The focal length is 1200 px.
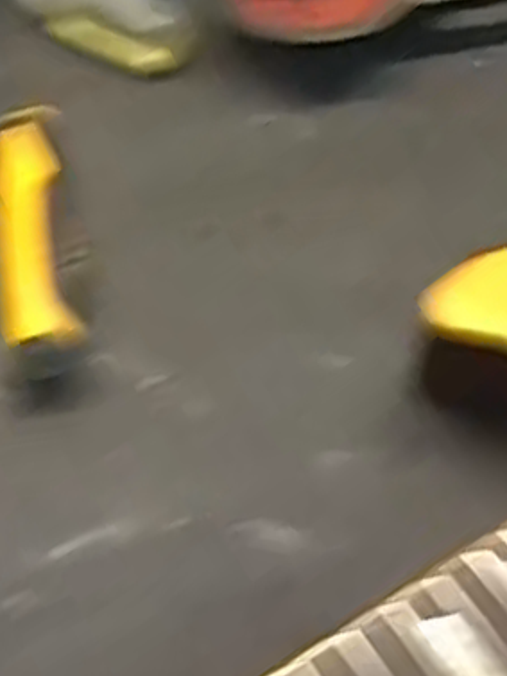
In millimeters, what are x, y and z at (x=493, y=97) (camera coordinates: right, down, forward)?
(104, -105, 542)

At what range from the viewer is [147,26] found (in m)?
0.570

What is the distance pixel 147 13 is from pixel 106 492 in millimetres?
251

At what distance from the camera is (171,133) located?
0.537m

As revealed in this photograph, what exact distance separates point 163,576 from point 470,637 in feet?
0.379

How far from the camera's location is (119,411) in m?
0.450

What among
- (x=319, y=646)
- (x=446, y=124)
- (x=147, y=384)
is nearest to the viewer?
(x=319, y=646)

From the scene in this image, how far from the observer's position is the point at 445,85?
55.2 cm

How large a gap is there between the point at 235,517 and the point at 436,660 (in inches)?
4.08

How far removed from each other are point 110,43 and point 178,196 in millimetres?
100

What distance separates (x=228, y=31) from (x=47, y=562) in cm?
26.5

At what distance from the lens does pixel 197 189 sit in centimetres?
52.1

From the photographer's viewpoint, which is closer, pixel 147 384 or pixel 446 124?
pixel 147 384

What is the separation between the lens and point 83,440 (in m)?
0.445

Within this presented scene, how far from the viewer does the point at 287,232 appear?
50.1cm

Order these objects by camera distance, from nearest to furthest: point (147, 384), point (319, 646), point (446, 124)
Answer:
point (319, 646)
point (147, 384)
point (446, 124)

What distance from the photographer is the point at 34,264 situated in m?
0.449

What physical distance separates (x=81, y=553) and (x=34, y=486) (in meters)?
0.032

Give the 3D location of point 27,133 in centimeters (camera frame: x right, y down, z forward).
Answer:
(-9.4, -8.5, 49.7)

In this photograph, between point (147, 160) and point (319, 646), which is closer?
point (319, 646)

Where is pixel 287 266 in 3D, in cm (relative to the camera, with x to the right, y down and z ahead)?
(1.3, -2.9, 49.6)

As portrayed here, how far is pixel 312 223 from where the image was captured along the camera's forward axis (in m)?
0.498
